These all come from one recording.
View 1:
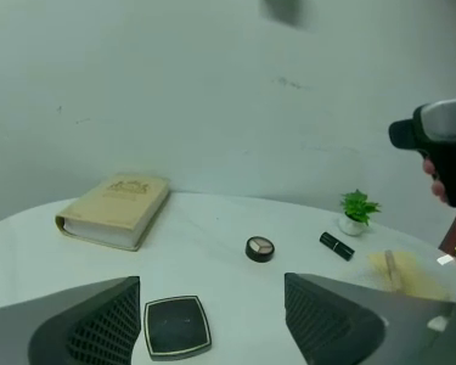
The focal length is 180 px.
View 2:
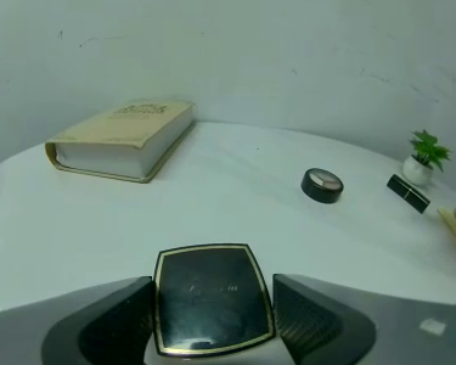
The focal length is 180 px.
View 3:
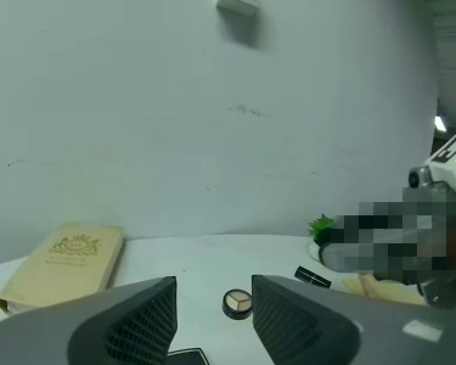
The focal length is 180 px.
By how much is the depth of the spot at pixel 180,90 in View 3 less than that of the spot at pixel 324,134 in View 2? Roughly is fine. 0.06 meters
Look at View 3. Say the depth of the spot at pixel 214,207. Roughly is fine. 0.45 meters
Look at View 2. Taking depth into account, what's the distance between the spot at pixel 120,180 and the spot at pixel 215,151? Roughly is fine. 0.14 meters
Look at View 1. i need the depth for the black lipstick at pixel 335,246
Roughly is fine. 0.33 meters
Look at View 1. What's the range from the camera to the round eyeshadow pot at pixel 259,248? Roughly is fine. 0.30 meters
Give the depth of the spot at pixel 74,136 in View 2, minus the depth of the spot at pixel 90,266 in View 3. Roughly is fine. -0.04 meters
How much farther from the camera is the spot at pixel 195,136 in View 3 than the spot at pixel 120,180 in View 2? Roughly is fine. 0.19 meters
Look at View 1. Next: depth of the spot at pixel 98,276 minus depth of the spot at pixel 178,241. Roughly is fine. -0.10 meters
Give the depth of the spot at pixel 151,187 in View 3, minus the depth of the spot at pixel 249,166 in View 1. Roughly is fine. -0.11 meters
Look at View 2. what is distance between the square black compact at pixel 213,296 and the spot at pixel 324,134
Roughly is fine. 0.44 meters
